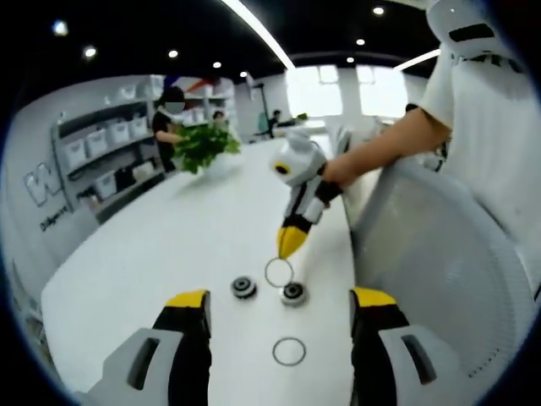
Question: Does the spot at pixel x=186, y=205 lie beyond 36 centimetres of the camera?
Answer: Yes.

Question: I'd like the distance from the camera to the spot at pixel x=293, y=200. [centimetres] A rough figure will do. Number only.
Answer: 30

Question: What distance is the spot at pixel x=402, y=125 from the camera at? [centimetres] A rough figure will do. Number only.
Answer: 24

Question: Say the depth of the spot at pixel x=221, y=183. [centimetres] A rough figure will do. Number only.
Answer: 81

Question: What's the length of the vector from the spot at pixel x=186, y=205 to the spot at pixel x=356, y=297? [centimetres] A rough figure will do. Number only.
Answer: 70

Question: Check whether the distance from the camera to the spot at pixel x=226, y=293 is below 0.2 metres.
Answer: No.

